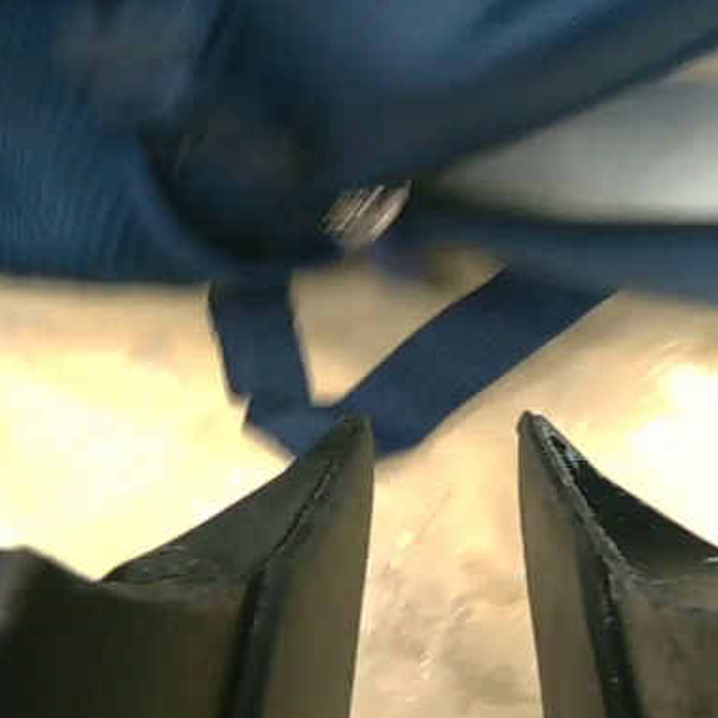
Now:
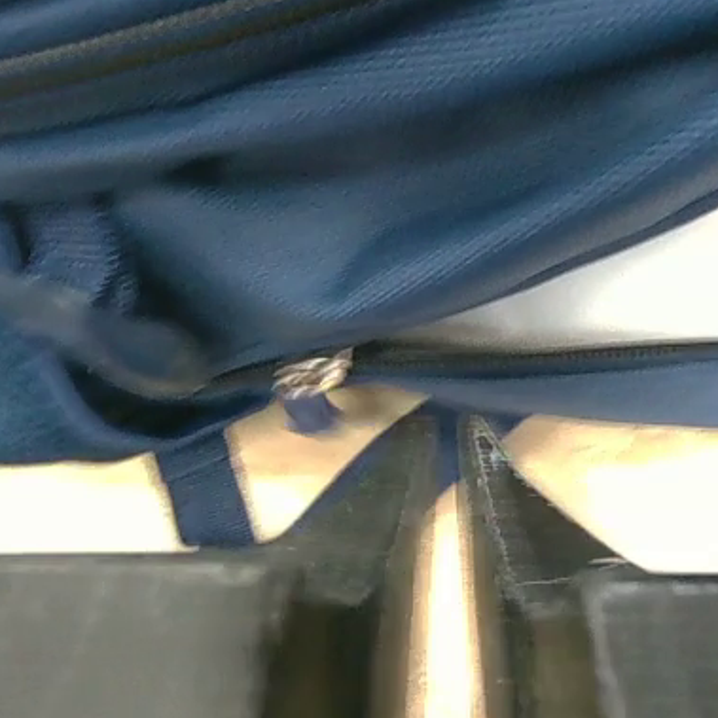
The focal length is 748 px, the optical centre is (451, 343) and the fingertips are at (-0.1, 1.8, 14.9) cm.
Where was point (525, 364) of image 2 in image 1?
[611, 233]
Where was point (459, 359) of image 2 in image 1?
[533, 223]
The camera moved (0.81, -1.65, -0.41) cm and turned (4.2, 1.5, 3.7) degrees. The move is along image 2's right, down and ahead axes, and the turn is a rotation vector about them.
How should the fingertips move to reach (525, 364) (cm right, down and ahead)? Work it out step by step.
In image 1: (611, 233)
Lens distortion: small
With the camera's turn undone = (611, 233) rotated by (-4.2, -1.5, -3.7) degrees = (584, 280)
Parallax in y = 280 - 364 = -84 px
Pixels from centre = 280 - 343 = -63 px
Depth = (focal length · move down - pixels from centre · move ahead) / parallax = (748 · (-1.65) - (-63) · (-0.41)) / (-84) = (-1234.2 - 25.83) / (-84) = -1260.03 / (-84) = 15.0 cm
Right of the camera = (x - centre x) · depth / focal length = (525 - 451) · 15.0 / 748 = 1.5 cm
Down from the camera = (y - centre y) · depth / focal length = (364 - 343) · 15.0 / 748 = 0.4 cm
Offset = (right, down, depth) - fingertips = (1.5, 0.4, 15.0) - (-0.1, 1.8, 14.9) = (1.6, -1.4, 0.1) cm
Would the fingertips close on that exact spot? maybe
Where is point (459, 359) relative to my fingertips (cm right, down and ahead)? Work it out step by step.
In image 1: (533, 223)
Lens distortion: small
With the camera's turn undone = (533, 223) rotated by (-4.2, -1.5, -3.7) degrees = (507, 275)
Parallax in y = 275 - 359 = -84 px
Pixels from centre = 275 - 343 = -68 px
Depth = (focal length · move down - pixels from centre · move ahead) / parallax = (748 · (-1.65) - (-68) · (-0.41)) / (-84) = (-1234.2 - 27.88) / (-84) = -1262.08 / (-84) = 15.0 cm
Right of the camera = (x - centre x) · depth / focal length = (459 - 451) · 15.0 / 748 = 0.2 cm
Down from the camera = (y - centre y) · depth / focal length = (359 - 343) · 15.0 / 748 = 0.3 cm
Offset = (right, down, depth) - fingertips = (0.2, 0.3, 15.0) - (-0.1, 1.8, 14.9) = (0.3, -1.5, 0.1) cm
Would the fingertips close on that exact spot? maybe
